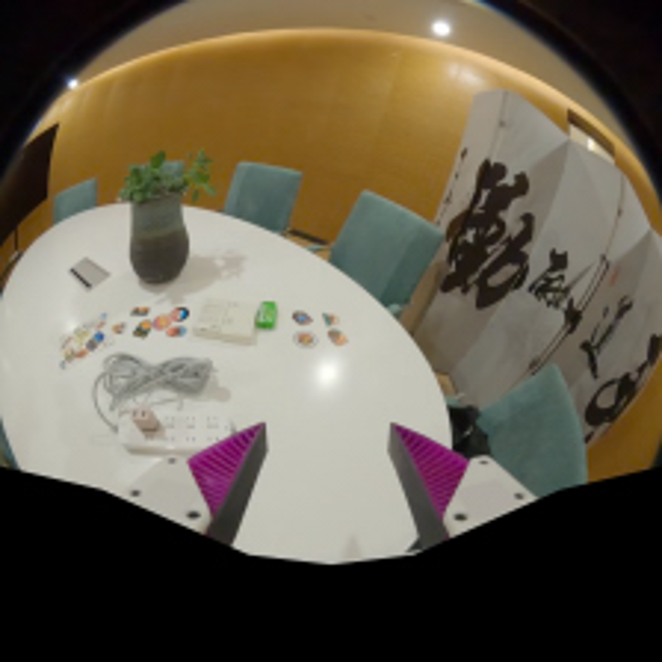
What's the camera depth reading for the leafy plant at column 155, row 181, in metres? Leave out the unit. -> 0.458
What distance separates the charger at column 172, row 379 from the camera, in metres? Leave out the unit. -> 0.421
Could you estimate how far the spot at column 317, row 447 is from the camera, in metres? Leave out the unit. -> 0.446
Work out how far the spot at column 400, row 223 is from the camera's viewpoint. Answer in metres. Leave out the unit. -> 1.080
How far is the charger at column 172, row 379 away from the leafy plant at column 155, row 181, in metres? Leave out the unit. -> 0.502
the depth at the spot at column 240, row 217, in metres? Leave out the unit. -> 1.459
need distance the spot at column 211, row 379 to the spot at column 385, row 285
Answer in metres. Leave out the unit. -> 0.908
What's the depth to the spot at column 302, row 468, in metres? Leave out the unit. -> 0.410
